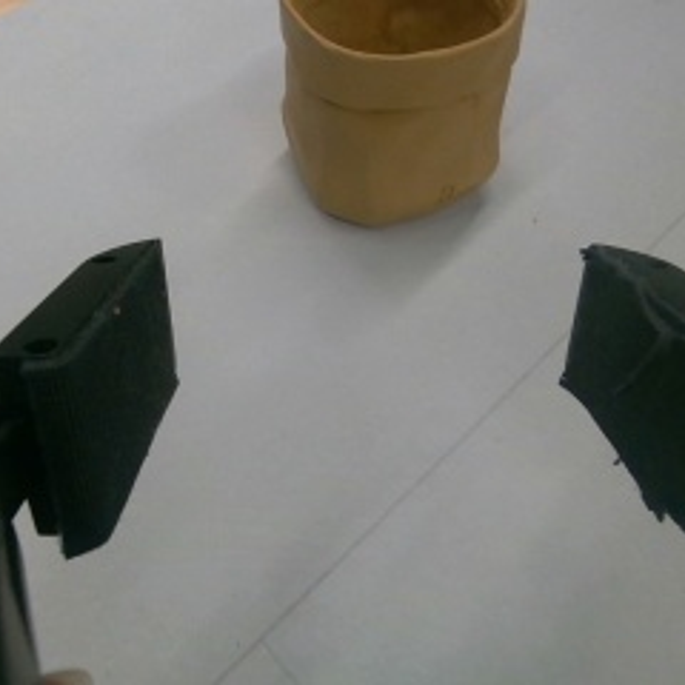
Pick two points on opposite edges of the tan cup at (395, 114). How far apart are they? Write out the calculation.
Real span ≈ 7.5 cm
Opposite edges: (283, 114), (500, 114)
Span in the image = 500 - 283 = 217 px
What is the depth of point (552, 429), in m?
0.205
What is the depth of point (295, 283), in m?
0.231
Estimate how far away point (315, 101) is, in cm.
20.1
